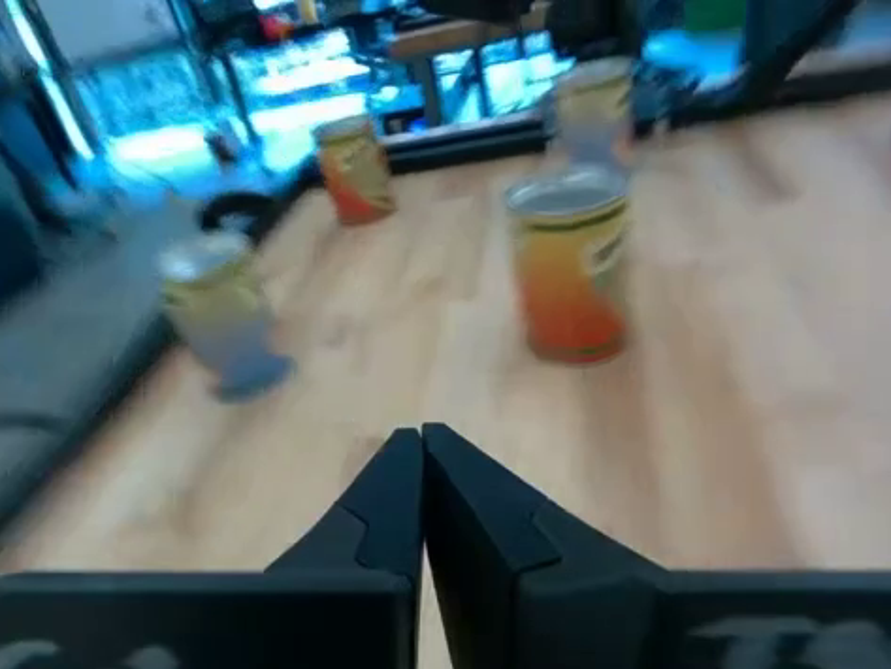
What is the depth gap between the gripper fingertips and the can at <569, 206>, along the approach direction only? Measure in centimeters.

22.8 centimeters.

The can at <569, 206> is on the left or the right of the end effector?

Right.

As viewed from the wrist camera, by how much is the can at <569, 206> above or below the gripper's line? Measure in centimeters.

Up by 1.5 centimeters.

